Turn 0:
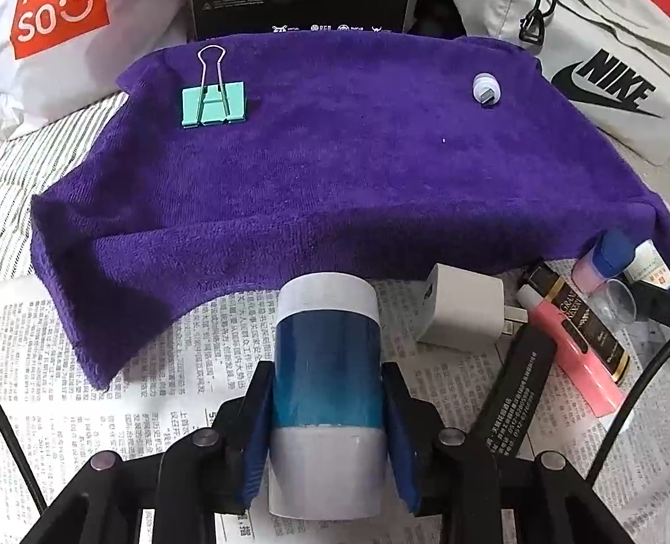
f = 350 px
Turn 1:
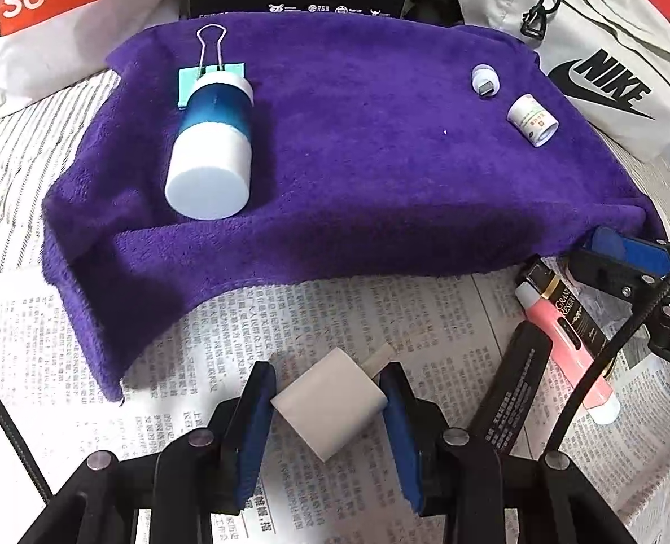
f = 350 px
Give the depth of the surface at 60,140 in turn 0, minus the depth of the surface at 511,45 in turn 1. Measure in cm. -4.2 cm.
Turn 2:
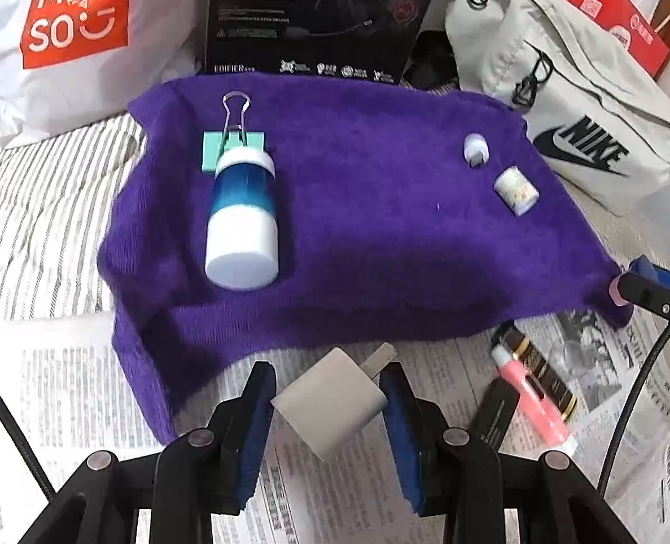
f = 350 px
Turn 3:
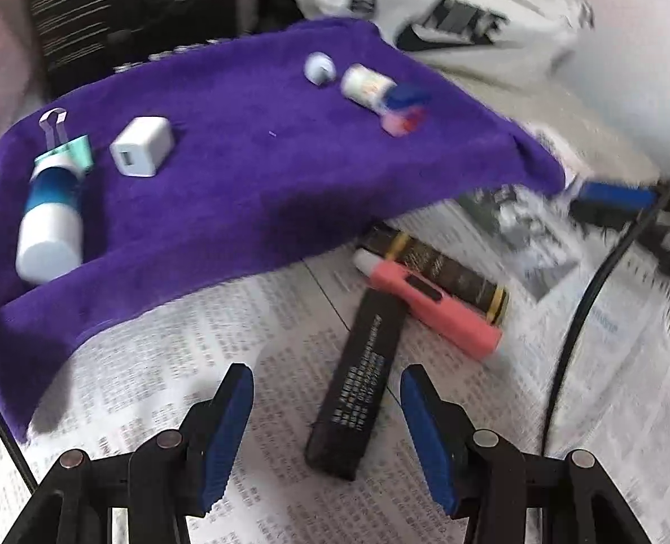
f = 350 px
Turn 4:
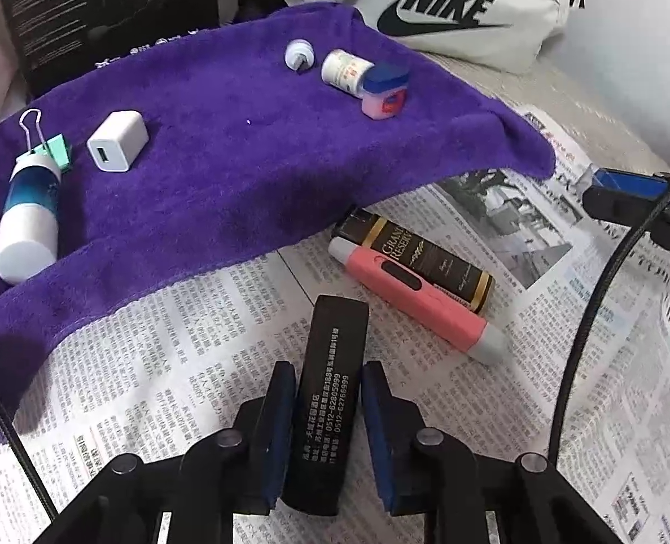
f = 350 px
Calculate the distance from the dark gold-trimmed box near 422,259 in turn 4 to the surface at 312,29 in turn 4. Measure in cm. About 25.0 cm.
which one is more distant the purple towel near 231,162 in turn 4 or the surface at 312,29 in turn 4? The surface at 312,29 in turn 4.
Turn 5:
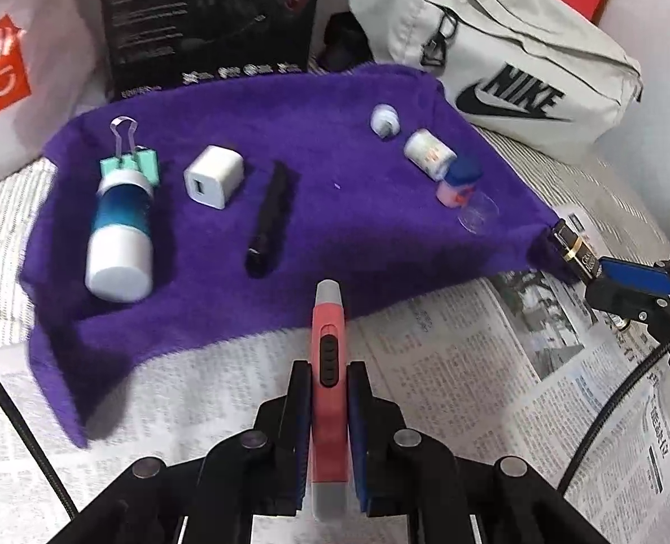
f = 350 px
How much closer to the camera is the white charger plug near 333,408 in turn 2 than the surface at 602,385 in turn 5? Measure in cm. 9.0 cm.
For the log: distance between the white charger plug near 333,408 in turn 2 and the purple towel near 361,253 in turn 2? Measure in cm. About 12.1 cm.
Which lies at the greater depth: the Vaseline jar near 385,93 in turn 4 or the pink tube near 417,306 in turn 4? The Vaseline jar.
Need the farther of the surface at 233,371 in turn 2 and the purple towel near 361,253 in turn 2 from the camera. The purple towel near 361,253 in turn 2.
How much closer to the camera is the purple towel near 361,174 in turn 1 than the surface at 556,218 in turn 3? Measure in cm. 3.4 cm.
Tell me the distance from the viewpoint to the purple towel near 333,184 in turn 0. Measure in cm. About 17.4 cm.
